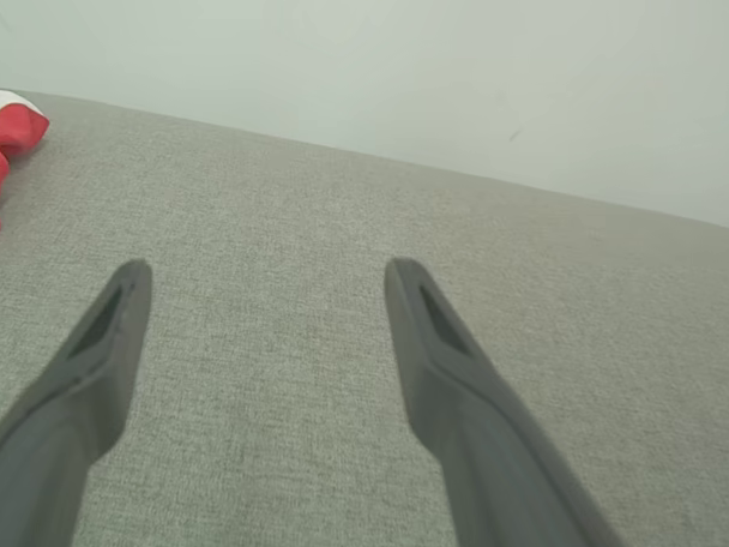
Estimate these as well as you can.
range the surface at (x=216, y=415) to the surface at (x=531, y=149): 56.5cm.
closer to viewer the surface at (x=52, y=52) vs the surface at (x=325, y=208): The surface at (x=325, y=208).
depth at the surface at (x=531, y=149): 68.9cm.
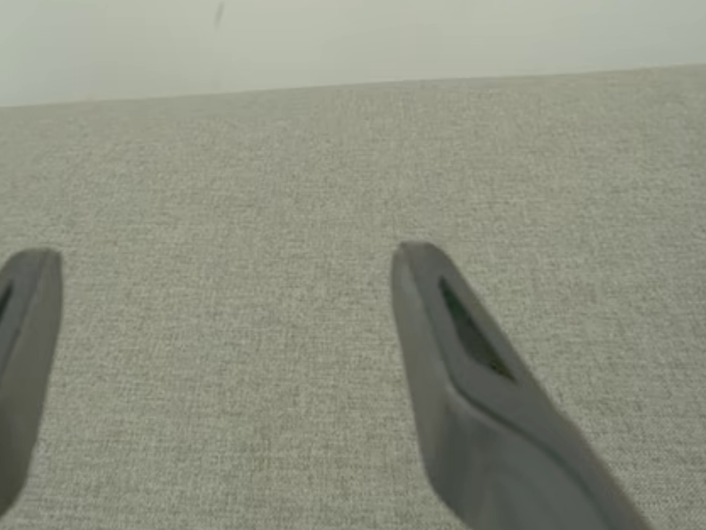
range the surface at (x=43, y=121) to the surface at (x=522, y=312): 30.9cm.
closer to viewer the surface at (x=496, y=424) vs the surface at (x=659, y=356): The surface at (x=496, y=424).
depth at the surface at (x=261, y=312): 29.3cm.
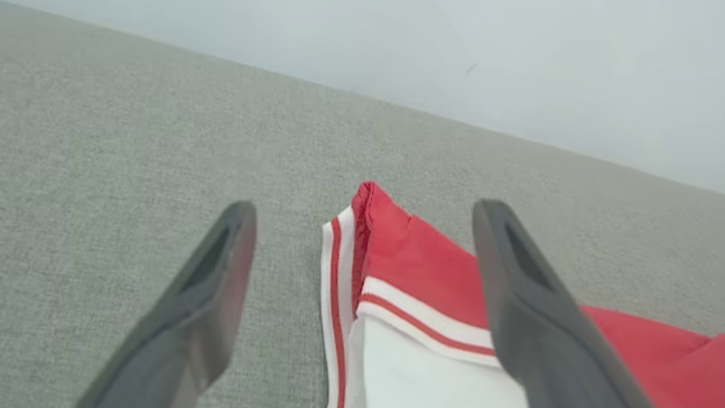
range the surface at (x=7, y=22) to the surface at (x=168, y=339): 37.8cm.
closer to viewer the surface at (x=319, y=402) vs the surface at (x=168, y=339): The surface at (x=168, y=339).
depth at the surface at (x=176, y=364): 7.5cm.
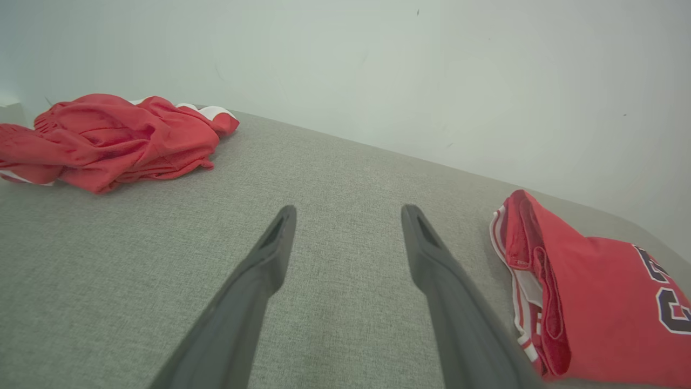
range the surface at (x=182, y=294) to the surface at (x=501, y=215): 31.0cm.
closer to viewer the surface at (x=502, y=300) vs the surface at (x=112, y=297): The surface at (x=112, y=297).
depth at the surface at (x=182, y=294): 17.7cm.
